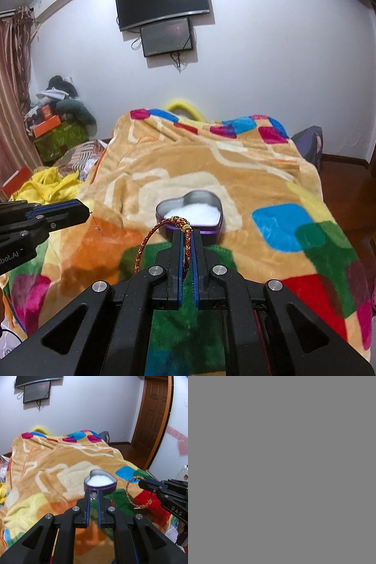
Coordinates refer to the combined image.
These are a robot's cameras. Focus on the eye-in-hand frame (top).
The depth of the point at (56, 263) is 7.9 in.
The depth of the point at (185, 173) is 14.7 in.
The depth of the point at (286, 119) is 49.6 in.
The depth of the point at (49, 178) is 22.7 in.
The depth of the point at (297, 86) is 41.5 in.
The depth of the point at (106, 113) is 58.5 in.
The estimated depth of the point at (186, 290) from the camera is 7.0 in.
